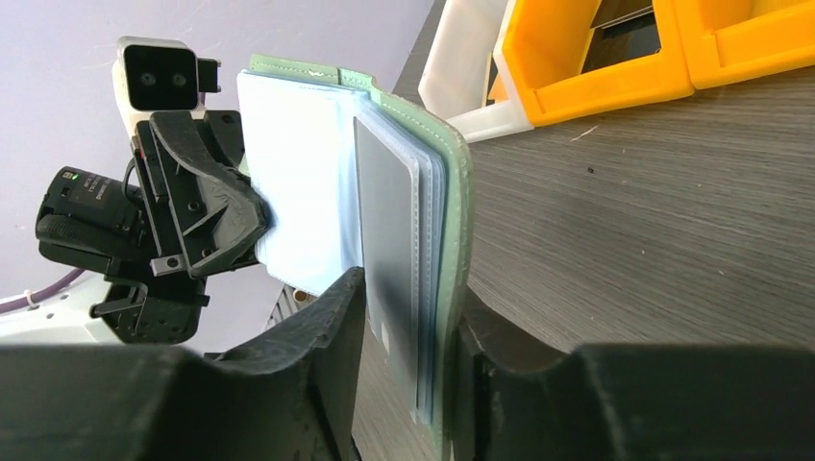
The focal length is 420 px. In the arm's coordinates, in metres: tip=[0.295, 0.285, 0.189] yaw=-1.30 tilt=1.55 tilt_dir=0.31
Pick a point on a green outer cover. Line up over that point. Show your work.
Green outer cover: pixel (429, 127)
Spot straight below the gripper: (646, 374)
Offset right in the picture ~ 0.056 m (as if seen from straight overhead; perspective puts the point's pixel left of the landing spot)
Offset up in the picture ~ 0.003 m
Picture right, in the arm's axes = (cos(yaw), sin(yaw)) = (cos(-1.30), sin(-1.30)) = (0.267, -0.964)
Picture up, in the arm's axes = (-sin(yaw), cos(yaw)) = (0.964, 0.267)
Move = offset right * picture right + offset up * picture up = 0.056 * (0.267, -0.964) + 0.003 * (0.964, 0.267) = (0.018, -0.053) m
Target = tip + move = (0.295, 0.285) + (0.018, -0.053) = (0.313, 0.232) m
Length of the move = sqrt(0.018**2 + (-0.053)**2) = 0.056 m
Already lined up (within 0.02 m)? 0.056 >= 0.02, so no
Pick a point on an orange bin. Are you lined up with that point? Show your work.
Orange bin: pixel (748, 37)
Spot straight below the gripper: (646, 374)
Offset right in the picture ~ 0.123 m
Offset up in the picture ~ 0.125 m
Picture right, in the arm's axes = (cos(yaw), sin(yaw)) = (cos(-1.30), sin(-1.30)) = (0.267, -0.964)
Picture up, in the arm's axes = (-sin(yaw), cos(yaw)) = (0.964, 0.267)
Move = offset right * picture right + offset up * picture up = 0.123 * (0.267, -0.964) + 0.125 * (0.964, 0.267) = (0.153, -0.085) m
Target = tip + move = (0.295, 0.285) + (0.153, -0.085) = (0.448, 0.200) m
Length of the move = sqrt(0.153**2 + (-0.085)**2) = 0.175 m
Lined up (within 0.02 m)? 0.175 >= 0.02, so no
